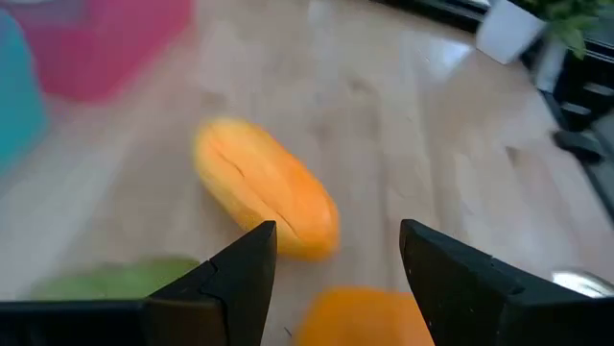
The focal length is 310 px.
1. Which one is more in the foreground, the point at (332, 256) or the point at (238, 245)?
The point at (238, 245)
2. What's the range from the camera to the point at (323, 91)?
30.3 cm
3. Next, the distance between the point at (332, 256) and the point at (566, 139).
31.5 cm
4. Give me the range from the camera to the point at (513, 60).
44.8 cm
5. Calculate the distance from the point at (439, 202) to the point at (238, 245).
21.0 cm
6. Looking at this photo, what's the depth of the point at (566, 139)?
33.9 cm
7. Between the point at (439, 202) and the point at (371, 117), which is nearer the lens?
The point at (439, 202)
